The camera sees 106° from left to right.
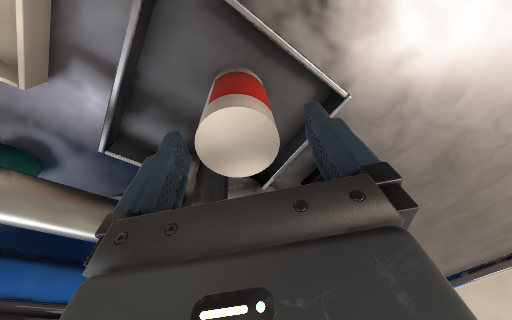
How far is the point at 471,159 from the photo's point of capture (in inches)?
11.27

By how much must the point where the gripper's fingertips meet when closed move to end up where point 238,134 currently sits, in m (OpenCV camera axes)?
(-0.001, 0.006, -0.033)

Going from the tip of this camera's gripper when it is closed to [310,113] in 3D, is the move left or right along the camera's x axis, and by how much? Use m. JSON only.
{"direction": "right", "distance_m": 0.045}

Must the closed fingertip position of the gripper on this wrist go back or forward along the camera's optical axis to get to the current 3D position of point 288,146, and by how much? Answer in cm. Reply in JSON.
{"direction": "forward", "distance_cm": 7.6}

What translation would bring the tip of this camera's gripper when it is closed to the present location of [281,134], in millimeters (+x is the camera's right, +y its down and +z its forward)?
(39, -9, 74)

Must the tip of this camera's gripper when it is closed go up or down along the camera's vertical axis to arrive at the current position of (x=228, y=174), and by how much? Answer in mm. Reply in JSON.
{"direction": "down", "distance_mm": 32}

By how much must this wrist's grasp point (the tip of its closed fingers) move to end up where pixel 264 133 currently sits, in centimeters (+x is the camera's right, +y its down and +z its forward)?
(1.5, 0.5, -3.2)

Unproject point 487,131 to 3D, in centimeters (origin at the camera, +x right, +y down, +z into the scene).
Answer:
(30.6, -3.8, 25.6)

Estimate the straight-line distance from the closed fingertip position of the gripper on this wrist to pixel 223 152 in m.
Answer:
0.033

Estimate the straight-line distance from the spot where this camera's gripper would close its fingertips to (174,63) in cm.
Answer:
9.3

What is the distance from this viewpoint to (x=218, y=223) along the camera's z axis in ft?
0.205

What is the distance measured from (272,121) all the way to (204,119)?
40 millimetres

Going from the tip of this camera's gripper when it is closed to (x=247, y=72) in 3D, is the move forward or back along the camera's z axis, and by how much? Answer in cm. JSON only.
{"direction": "forward", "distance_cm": 1.9}

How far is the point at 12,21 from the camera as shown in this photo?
149 millimetres

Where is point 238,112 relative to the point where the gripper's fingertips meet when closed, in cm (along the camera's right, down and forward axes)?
(-0.1, -0.6, -4.2)

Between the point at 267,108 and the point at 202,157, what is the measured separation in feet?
0.177

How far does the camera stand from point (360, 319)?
0.038 m

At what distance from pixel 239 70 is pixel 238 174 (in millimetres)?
94

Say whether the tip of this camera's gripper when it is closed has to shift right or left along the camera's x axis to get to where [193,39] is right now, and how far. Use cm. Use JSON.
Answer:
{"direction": "left", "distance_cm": 4.3}

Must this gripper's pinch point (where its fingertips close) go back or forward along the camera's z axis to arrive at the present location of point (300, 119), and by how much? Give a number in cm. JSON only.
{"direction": "forward", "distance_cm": 6.4}
